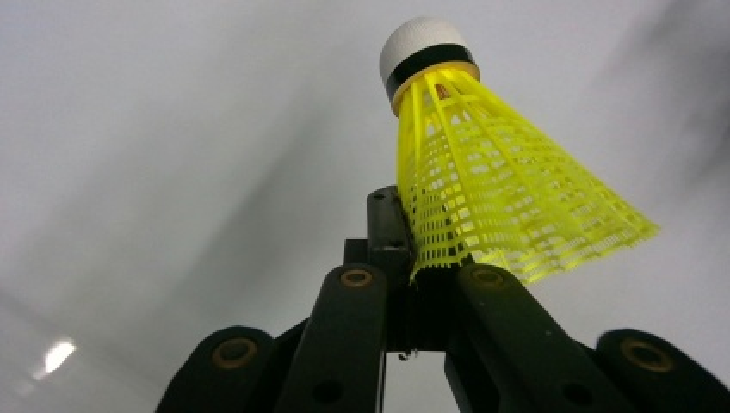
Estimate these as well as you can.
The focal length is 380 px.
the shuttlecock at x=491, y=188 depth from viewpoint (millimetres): 84
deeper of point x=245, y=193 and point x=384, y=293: point x=245, y=193
